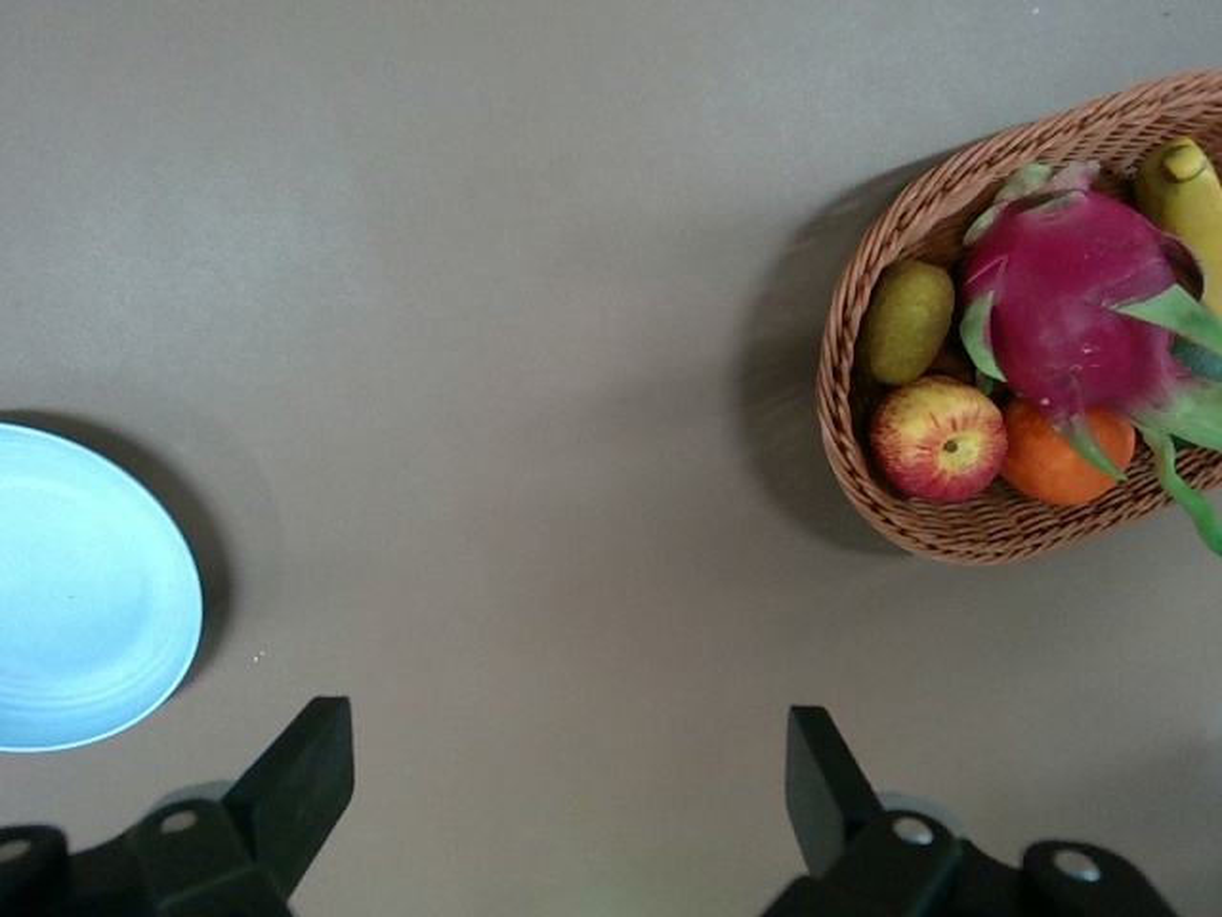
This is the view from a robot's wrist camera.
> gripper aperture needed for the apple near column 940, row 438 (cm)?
Around 7.6 cm across.
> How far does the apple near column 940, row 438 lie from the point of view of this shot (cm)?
Depth: 40.0 cm.
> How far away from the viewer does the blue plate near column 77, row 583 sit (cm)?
Around 42.7 cm.
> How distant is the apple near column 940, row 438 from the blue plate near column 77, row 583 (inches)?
19.6 in or so.
